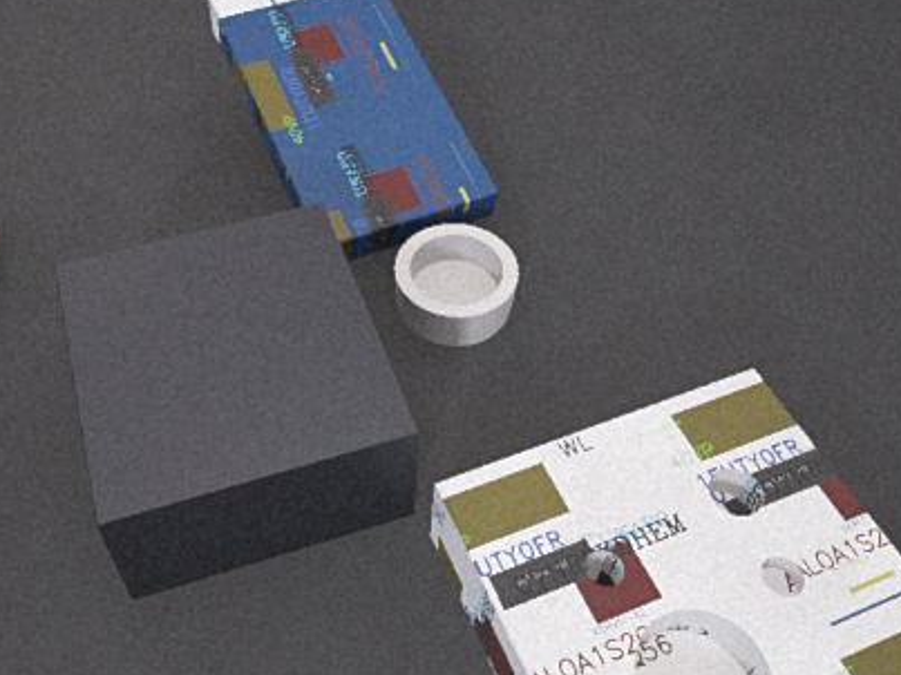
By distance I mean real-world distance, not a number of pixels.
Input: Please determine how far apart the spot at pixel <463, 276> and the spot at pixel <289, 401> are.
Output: 81 mm.
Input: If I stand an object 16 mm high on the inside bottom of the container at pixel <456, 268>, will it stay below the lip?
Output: Nope.
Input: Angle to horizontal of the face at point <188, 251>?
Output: 0°.
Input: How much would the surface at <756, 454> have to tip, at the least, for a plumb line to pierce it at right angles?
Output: 0°.
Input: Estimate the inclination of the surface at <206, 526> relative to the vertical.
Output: 0°.
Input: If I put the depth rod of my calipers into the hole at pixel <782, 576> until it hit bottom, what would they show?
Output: 5 mm.
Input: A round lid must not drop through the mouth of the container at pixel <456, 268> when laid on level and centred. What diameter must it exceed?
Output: 24 mm.
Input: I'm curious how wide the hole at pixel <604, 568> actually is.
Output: 8 mm.
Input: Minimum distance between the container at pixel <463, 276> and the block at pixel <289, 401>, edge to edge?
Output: 16 mm.
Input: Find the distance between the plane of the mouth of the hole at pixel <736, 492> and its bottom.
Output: 10 mm.
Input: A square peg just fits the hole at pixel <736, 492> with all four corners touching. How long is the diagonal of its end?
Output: 11 mm.
